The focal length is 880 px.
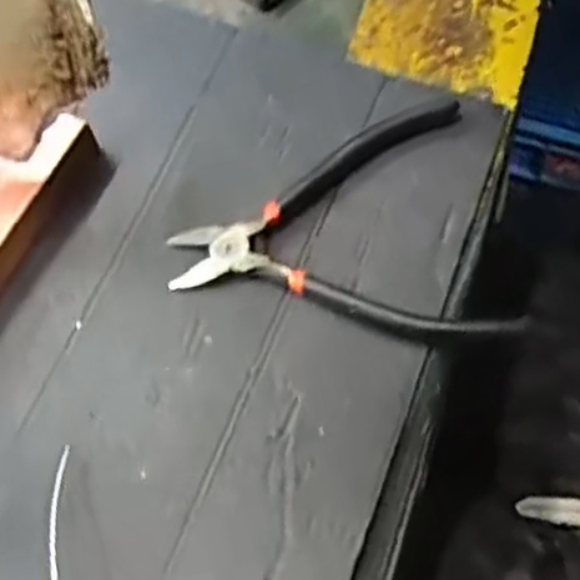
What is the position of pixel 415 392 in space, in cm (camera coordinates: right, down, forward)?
(5.2, 4.3, 36.7)

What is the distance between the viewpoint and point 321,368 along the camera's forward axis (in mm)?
373

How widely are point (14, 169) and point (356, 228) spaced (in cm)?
15.6

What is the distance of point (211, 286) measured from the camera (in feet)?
1.284

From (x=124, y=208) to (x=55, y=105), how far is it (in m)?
0.059

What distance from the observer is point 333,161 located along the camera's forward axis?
407 millimetres

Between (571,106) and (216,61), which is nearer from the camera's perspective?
(216,61)

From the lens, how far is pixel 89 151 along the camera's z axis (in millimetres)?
412

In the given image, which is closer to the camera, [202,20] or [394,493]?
[394,493]

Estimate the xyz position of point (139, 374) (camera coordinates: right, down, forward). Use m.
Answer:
(-0.064, 0.036, 0.379)

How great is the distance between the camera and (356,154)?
41.0 centimetres

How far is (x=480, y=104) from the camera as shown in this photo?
425mm

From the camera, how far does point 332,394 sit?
14.49 inches

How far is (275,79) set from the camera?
434mm

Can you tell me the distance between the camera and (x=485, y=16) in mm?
455

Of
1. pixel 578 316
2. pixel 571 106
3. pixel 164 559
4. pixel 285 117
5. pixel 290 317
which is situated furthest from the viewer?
pixel 571 106

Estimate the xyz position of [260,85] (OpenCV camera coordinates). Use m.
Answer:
(-0.015, -0.100, 0.432)

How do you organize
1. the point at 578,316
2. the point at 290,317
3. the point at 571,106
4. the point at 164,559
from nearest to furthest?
the point at 164,559 → the point at 290,317 → the point at 578,316 → the point at 571,106

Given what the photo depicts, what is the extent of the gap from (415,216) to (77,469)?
0.182 meters

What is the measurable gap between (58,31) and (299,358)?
16.5 centimetres

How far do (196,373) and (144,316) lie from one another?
3.5 cm

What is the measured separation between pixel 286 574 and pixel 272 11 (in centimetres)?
28.2

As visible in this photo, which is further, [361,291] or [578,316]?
[578,316]
